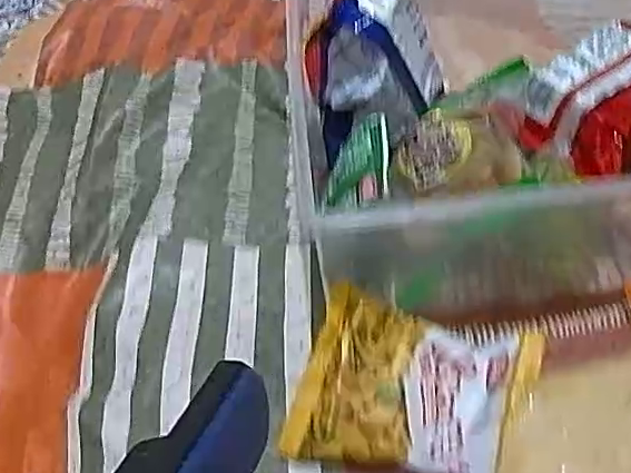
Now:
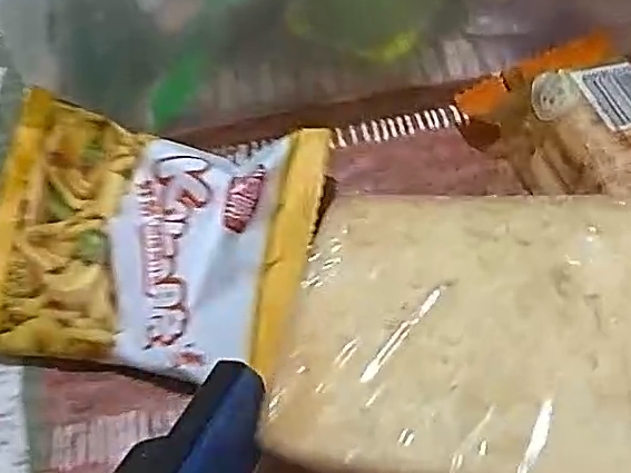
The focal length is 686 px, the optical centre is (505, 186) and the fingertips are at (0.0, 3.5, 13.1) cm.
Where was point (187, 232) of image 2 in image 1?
[459, 390]
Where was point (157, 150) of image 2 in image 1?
[431, 334]
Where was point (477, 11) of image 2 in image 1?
[620, 238]
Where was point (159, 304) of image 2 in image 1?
[440, 433]
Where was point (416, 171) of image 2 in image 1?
[586, 351]
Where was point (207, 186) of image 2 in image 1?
[472, 363]
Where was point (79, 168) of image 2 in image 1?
[371, 338]
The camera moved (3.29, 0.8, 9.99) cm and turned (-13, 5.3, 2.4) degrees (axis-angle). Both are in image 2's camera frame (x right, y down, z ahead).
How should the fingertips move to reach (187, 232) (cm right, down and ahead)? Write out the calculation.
Same point in image 1: (459, 390)
Lens distortion: too large to triangulate
Depth ≈ 14.0 cm
Right of the camera ≈ -7.0 cm
Down from the camera ≈ 1.0 cm
From the fingertips = (right, down, depth) - fingertips = (-7.0, 1.0, 14.0) - (0.0, 3.5, 13.1) = (-7.0, -2.5, 0.9) cm
Between the fingers? no
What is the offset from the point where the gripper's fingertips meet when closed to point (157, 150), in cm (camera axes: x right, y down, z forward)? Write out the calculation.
Same point in image 1: (431, 334)
Lens distortion: too large to triangulate
Depth ≈ 14.8 cm
Right of the camera ≈ -8.3 cm
Down from the camera ≈ -0.8 cm
From the fingertips = (right, down, depth) - fingertips = (-8.3, -0.8, 14.8) - (0.0, 3.5, 13.1) = (-8.3, -4.3, 1.7) cm
Between the fingers? no
